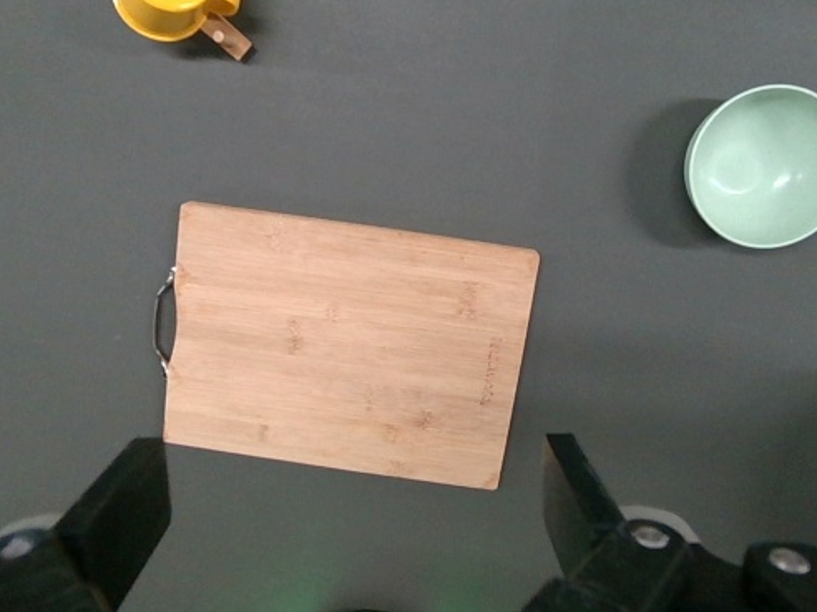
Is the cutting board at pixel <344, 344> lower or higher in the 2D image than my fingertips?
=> In the 2D image, the cutting board at pixel <344, 344> appears higher than the fingertips.
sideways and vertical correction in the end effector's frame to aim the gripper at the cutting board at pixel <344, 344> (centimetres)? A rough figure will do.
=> The gripper should go 4 cm to the left and 8 cm down.
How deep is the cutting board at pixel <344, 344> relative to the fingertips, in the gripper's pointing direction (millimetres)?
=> 435 mm or so.
